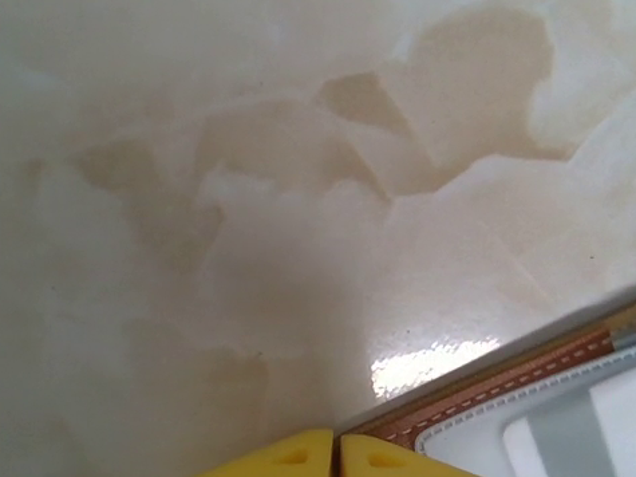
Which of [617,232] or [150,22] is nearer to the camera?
[150,22]

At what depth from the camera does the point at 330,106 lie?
0.265 ft

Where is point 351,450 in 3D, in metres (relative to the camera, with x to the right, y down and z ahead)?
(0.005, 0.032, 0.078)

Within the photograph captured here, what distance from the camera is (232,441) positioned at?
0.287 feet

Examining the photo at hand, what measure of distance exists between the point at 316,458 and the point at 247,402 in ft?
0.05

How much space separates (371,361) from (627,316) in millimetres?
54

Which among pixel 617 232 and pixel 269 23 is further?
pixel 617 232

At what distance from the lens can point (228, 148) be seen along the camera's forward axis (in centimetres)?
7.8

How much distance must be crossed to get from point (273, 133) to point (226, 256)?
0.02 m

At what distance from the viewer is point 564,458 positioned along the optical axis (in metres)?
0.10

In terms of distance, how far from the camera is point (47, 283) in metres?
0.08

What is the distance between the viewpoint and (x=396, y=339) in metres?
0.09

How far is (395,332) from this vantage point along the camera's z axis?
3.58 inches

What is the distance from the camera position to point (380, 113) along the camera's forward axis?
0.271 feet

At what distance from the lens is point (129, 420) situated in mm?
82

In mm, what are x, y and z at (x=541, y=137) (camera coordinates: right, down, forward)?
(39, -17, 90)

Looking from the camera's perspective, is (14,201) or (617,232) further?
(617,232)

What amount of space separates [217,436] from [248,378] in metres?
0.01

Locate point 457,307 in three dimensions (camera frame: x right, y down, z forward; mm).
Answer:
(25, 12, 93)

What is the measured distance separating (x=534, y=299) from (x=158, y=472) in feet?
0.24
